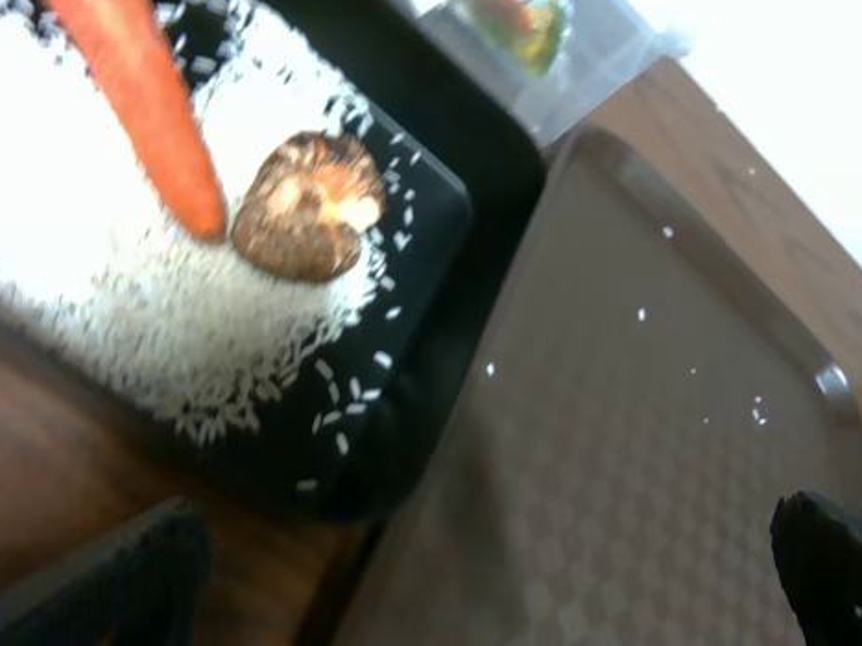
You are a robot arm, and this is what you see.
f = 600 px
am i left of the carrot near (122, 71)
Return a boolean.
false

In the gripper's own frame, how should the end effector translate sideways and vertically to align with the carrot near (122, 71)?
left: 0.109 meters; up: 0.060 meters

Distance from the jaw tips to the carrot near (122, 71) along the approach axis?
about 0.119 meters

